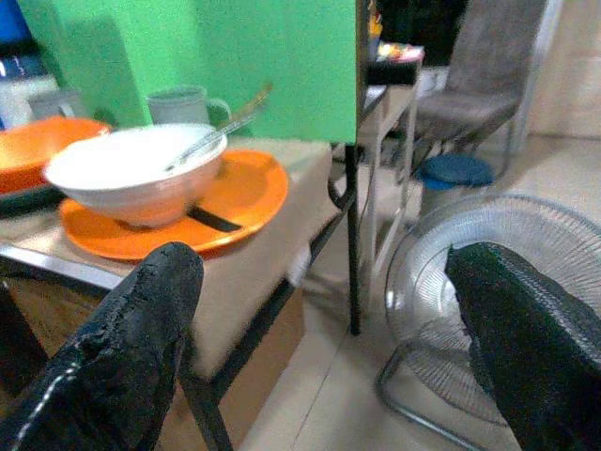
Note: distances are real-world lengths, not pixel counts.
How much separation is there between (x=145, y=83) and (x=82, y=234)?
0.378 meters

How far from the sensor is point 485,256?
0.280ft

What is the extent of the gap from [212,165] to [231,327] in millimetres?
150

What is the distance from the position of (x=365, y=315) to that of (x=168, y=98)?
832 millimetres

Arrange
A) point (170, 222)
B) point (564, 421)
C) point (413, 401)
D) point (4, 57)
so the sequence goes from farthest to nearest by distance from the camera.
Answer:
1. point (413, 401)
2. point (4, 57)
3. point (170, 222)
4. point (564, 421)

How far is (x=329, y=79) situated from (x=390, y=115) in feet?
1.575

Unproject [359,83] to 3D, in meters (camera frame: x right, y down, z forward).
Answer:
(0.076, -0.183, 0.500)

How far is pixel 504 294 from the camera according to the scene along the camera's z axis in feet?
0.250

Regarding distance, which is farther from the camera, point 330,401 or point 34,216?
point 330,401

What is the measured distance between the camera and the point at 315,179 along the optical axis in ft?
1.567

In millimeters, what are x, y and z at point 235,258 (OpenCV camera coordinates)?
(-57, 32, 330)

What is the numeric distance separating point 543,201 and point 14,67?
3.185 ft

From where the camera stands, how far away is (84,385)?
5.6cm

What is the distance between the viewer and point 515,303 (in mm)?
73

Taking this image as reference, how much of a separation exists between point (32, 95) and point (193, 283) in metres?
0.760

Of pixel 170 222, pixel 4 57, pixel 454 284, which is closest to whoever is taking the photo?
pixel 454 284

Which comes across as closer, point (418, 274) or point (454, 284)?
point (454, 284)

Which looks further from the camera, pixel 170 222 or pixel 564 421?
pixel 170 222

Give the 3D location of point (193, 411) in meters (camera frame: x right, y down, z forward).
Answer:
(-0.124, 0.219, 0.438)

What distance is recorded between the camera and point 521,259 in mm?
82

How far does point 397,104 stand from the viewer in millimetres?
987

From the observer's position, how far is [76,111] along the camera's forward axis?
0.600m

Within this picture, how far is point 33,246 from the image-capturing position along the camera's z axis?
35.0 centimetres
